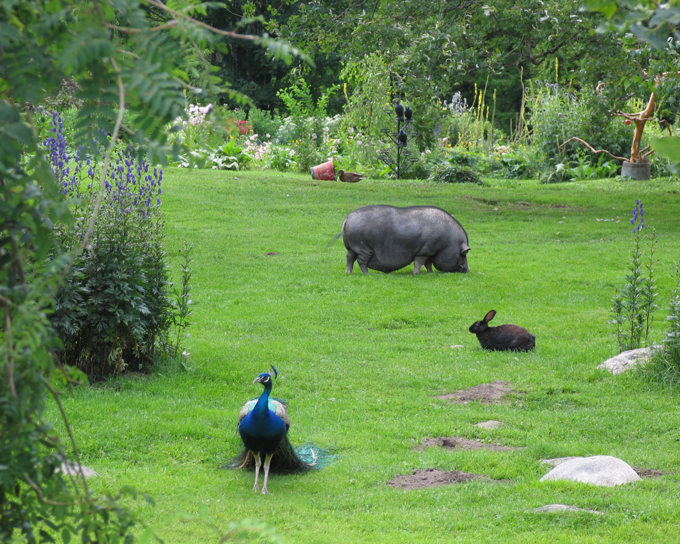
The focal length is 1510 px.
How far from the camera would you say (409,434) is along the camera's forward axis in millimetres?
13430

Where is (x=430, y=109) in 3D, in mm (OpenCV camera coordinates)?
(3228, -5762, 53625)

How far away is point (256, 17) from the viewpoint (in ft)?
15.8

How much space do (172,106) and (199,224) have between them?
30382mm

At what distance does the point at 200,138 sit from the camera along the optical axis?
221 inches

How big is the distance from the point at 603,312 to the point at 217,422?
405 inches

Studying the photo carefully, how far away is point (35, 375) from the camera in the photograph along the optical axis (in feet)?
12.6

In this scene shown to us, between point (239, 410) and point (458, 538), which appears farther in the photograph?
point (239, 410)

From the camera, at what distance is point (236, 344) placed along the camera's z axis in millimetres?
18875

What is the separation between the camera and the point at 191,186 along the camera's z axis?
40.6 meters

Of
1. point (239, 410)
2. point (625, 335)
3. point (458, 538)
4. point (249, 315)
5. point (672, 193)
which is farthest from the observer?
point (672, 193)

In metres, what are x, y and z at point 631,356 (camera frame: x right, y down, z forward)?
(3.29, 0.96, 17.09)

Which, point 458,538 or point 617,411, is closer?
point 458,538

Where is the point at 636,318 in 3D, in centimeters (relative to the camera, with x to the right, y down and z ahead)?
(353, 56, 1800)

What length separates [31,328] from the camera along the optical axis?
3.66 m

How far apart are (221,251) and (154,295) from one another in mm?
14162

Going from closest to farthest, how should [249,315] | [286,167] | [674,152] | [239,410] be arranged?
[674,152] < [239,410] < [249,315] < [286,167]

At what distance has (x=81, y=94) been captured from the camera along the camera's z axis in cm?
389

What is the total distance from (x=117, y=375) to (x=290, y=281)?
10.8 meters

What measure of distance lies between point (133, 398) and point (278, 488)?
3605 mm

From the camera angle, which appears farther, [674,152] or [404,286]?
[404,286]

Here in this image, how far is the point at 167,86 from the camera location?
3.83 meters

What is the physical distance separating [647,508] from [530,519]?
0.78 meters
